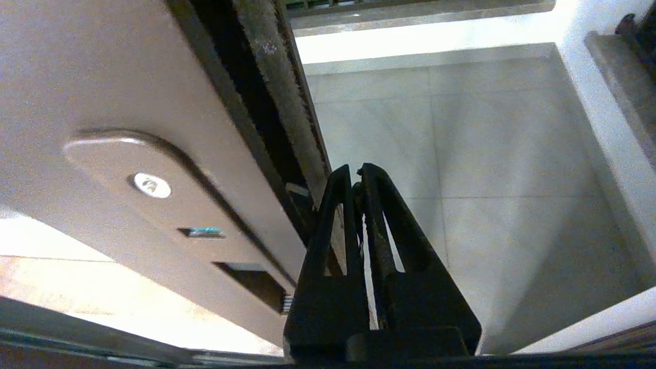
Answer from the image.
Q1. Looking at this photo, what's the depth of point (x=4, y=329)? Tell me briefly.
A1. Roughly 0.57 m from the viewpoint.

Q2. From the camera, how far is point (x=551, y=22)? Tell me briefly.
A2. I'd say 1.44 m.

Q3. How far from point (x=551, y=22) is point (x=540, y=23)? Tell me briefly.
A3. approx 0.04 m

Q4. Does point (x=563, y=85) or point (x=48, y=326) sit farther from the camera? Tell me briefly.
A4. Point (x=563, y=85) is further away.

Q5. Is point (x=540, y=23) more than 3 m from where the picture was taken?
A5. no

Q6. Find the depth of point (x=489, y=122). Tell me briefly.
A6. Its depth is about 1.38 m.

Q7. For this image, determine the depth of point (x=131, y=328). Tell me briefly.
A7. I'd say 1.26 m.

